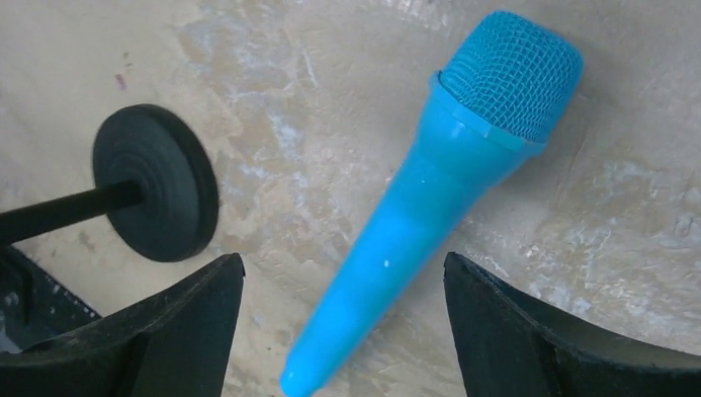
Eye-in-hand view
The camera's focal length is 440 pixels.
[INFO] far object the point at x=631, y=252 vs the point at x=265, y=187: the point at x=265, y=187
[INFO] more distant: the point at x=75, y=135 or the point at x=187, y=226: the point at x=75, y=135
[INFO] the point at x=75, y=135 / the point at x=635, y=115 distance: 363 millimeters
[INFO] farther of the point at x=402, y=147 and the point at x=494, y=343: the point at x=402, y=147
